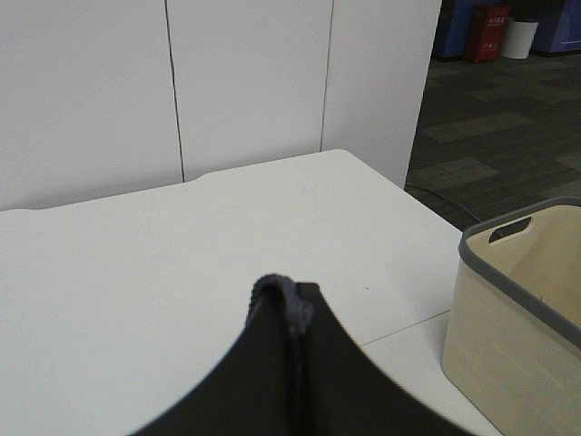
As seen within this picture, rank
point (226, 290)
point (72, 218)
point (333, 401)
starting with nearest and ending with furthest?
point (333, 401) < point (226, 290) < point (72, 218)

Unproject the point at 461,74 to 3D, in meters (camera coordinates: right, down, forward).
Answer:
(1.754, -1.252, 4.582)

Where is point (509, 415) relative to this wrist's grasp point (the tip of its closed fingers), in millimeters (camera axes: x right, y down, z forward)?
(259, 223, 409)

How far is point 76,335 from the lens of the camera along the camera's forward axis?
670 mm

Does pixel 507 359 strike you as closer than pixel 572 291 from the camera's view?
Yes

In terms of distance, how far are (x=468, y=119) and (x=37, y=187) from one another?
326.2 centimetres

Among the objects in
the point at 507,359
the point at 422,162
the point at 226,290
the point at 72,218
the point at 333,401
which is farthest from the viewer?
the point at 422,162

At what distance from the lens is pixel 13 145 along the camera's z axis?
0.912 m

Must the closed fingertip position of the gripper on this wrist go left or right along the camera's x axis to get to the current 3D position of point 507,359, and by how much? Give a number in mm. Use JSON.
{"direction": "right", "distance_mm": 248}

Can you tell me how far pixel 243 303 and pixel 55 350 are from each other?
27.7cm

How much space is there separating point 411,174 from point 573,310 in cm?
212.2

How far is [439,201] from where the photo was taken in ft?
8.101

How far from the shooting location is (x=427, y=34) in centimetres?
132.9

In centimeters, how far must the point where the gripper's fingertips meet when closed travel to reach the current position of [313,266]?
70.7

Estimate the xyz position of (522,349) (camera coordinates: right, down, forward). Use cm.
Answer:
(25.3, 16.3, 49.0)

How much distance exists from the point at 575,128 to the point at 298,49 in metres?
3.137

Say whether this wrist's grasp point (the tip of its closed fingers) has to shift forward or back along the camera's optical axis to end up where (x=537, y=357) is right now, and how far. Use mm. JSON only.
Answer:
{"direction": "forward", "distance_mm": 353}

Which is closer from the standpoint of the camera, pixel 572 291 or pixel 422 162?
pixel 572 291

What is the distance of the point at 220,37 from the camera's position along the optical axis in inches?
39.60

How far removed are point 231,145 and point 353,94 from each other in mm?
395

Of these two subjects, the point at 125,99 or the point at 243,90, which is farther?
the point at 243,90

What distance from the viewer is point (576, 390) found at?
17.32 inches

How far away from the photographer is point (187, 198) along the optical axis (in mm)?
1019

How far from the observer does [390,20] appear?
1.230 metres

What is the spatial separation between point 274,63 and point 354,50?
0.248 metres

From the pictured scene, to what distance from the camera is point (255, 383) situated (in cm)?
7.3

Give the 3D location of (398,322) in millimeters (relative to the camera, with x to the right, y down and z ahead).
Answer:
(173, 194, 707)
